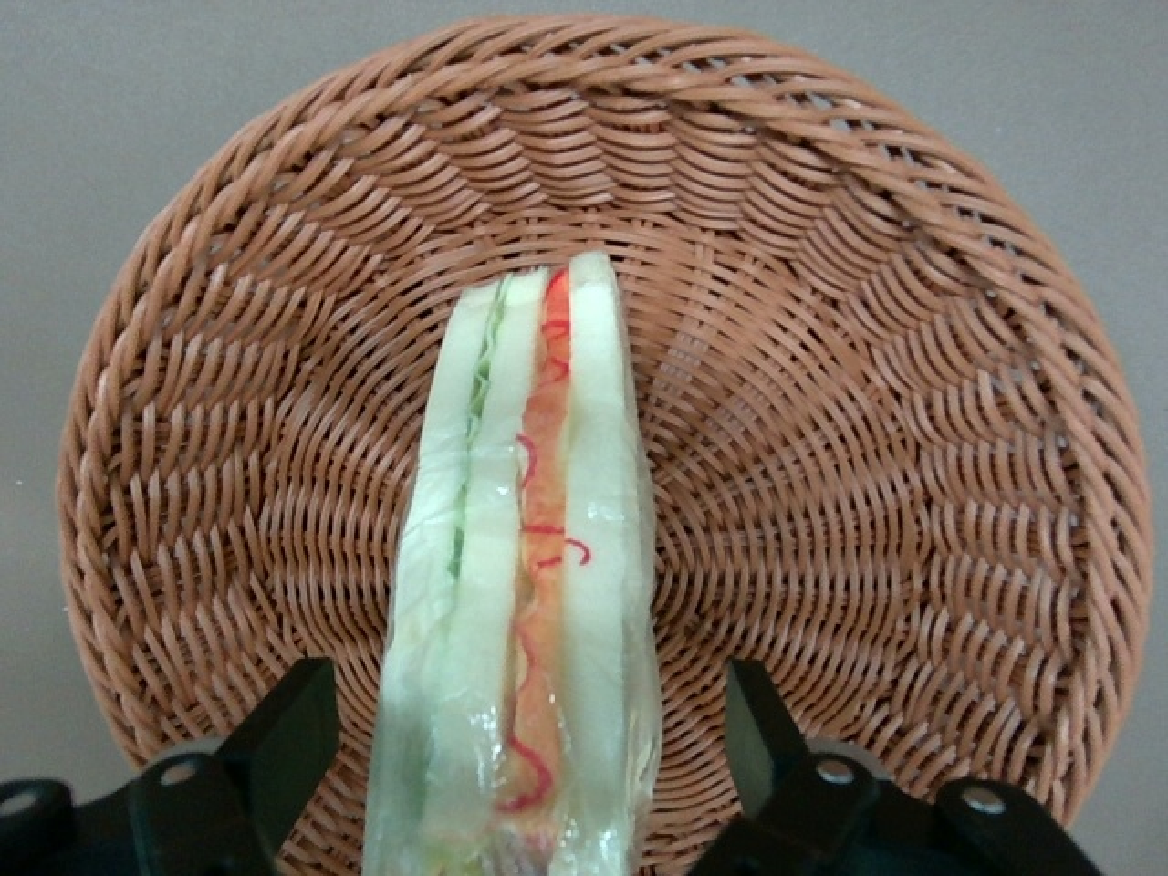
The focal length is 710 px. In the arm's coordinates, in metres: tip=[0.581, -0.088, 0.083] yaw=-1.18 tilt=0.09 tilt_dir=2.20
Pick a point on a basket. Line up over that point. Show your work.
Basket: pixel (889, 418)
Where the gripper would land: (536, 674)
Error right in the picture ≈ 0.099 m
Error up in the picture ≈ 0.049 m
Picture right, in the arm's axes = (cos(yaw), sin(yaw)) = (cos(-1.18), sin(-1.18)) = (0.381, -0.925)
Picture up, in the arm's axes = (-sin(yaw), cos(yaw)) = (0.925, 0.381)
Move = error right × picture right + error up × picture up = 0.099 × (0.381, -0.925) + 0.049 × (0.925, 0.381) = (0.083, -0.073) m
New position = tip + move = (0.581, -0.088) + (0.083, -0.073) = (0.664, -0.161) m
Length of the move = √(0.083² + (-0.073)²) = 0.111 m
Lined up before the move (within 0.02 m)? 0.111 ≥ 0.02, so no
